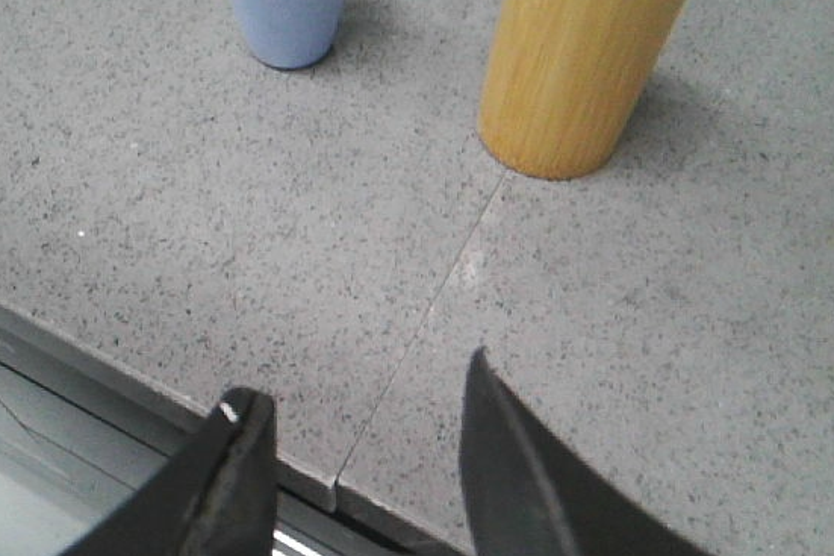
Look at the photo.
If the end effector wanted to touch the yellow-brown bamboo holder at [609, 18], how should it shift along each of its own axes? Roughly is fine. Right 11 centimeters, up 4 centimeters, forward 24 centimeters.
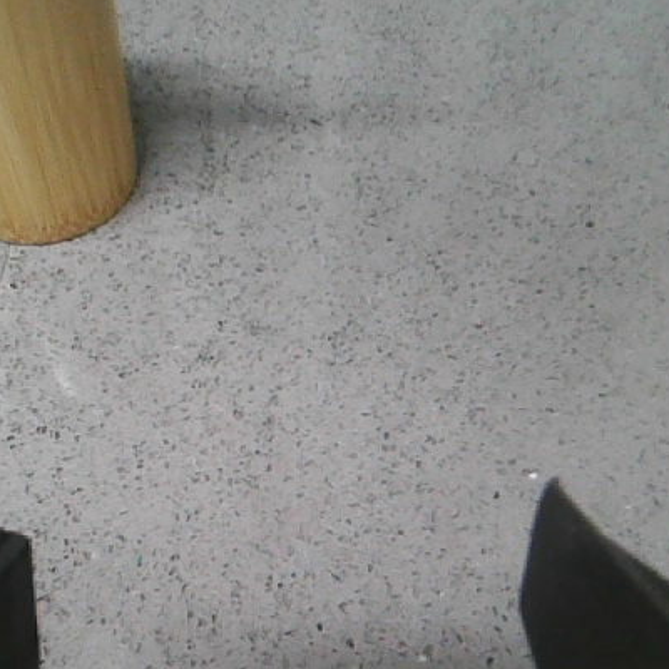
If the end effector wanted to touch the yellow-brown bamboo holder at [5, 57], how should it shift along each of its own axes? Roughly is fine. Left 8 centimeters, up 7 centimeters, forward 18 centimeters.
